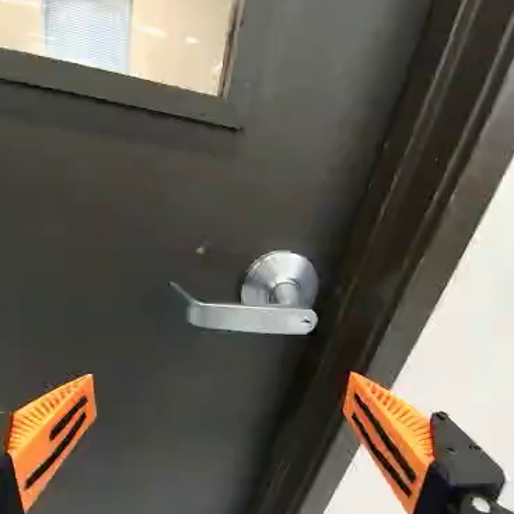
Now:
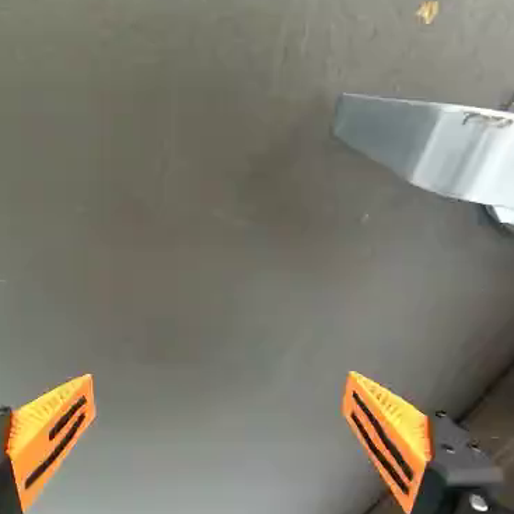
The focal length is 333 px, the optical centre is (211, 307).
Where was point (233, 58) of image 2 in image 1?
[128, 265]
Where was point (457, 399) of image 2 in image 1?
[272, 406]
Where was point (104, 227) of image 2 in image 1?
[72, 329]
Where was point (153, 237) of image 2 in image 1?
[96, 332]
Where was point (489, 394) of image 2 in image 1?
[287, 401]
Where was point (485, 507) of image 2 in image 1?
on the gripper
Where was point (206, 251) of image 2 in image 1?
[123, 337]
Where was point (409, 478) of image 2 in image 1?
on the gripper
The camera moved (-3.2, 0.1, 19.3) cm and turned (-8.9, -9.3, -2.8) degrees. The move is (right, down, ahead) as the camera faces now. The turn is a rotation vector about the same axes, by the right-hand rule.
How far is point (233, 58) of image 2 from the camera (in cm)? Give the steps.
In image 1: (128, 265)
Lens distortion: small
Without the rotation = (128, 265) rotated by (8.9, 9.3, 2.8) degrees = (185, 210)
Shift in y = 210 − 58 = 152 px
Pixels from centre = 210 − 307 = -97 px
Depth = (focal length × move down − pixels from centre × move ahead) ÷ shift = (333 × 0.1 − (-97) × 19.3) ÷ 152 = (33.3 − (-1872.1)) ÷ 152 = 1905.4 ÷ 152 = 12.5 cm
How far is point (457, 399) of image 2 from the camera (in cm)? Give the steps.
In image 1: (272, 406)
Lens distortion: small
Without the rotation = (272, 406) rotated by (8.9, 9.3, 2.8) degrees = (323, 359)
Shift in x = 323 − 457 = -134 px
Pixels from centre = 323 − 211 = 112 px
Depth = (focal length × move right − pixels from centre × move ahead) ÷ shift = (333 × (-3.2) − 112 × 19.3) ÷ (-134) = (-1065.6 − 2161.6) ÷ (-134) = -3227.2 ÷ (-134) = 24.1 cm
